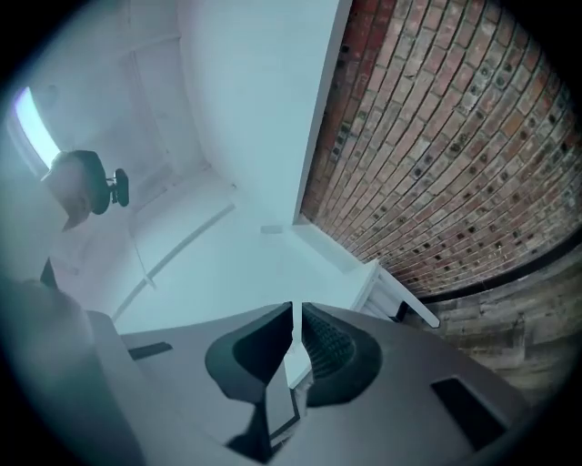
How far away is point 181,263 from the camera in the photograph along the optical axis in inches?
42.58

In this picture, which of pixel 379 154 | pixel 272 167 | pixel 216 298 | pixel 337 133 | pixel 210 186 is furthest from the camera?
pixel 210 186

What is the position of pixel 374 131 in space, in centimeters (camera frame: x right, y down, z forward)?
(35.0, -46.0, 47.4)

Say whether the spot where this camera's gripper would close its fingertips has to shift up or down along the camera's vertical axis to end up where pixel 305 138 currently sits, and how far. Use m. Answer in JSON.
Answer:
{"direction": "up", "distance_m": 0.529}

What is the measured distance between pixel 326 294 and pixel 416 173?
3.354ft

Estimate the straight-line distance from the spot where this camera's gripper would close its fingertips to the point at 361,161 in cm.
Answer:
74.7

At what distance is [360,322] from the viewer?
6.8 centimetres

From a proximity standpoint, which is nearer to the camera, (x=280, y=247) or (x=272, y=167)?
(x=272, y=167)

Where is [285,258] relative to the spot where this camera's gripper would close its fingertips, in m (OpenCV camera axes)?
(-0.077, 0.155, 1.149)

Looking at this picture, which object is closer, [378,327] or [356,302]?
[378,327]

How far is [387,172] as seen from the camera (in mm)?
554

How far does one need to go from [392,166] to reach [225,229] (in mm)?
1426

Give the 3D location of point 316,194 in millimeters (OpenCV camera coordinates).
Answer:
(155, -306, 994)

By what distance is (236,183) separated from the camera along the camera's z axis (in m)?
1.46

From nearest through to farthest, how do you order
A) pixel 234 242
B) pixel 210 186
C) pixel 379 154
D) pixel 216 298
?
pixel 379 154 < pixel 216 298 < pixel 234 242 < pixel 210 186

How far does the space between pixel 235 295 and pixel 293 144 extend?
116.3cm

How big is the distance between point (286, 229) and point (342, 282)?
26.16 inches

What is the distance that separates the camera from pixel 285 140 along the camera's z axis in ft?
2.20

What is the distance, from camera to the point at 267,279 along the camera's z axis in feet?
3.75

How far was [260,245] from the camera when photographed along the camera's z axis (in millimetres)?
1284

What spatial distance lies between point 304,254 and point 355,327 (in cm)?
123.9

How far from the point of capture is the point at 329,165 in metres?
0.75

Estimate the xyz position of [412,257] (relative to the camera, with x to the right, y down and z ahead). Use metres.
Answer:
(0.755, 0.139, 0.725)

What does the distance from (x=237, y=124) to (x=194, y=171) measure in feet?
4.05

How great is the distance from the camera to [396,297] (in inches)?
40.61

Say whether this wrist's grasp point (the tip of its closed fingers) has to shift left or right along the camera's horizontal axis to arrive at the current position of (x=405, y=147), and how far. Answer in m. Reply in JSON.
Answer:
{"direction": "right", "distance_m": 0.470}

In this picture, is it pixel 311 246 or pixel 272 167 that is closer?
pixel 272 167
